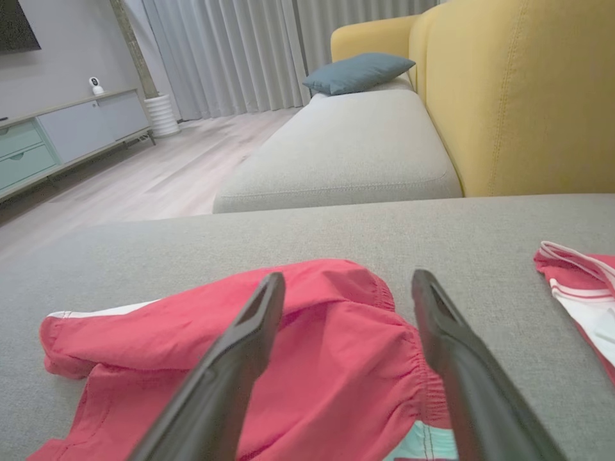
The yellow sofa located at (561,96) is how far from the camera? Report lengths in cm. Approx. 43.5 centimeters
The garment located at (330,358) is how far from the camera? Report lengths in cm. Approx. 17.3 centimeters
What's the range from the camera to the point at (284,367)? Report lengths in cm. Approx. 19.8 centimeters
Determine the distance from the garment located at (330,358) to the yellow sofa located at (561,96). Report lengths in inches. Approx. 20.6 inches
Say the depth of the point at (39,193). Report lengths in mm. Approx. 2415 millimeters
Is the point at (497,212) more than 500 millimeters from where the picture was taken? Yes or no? No
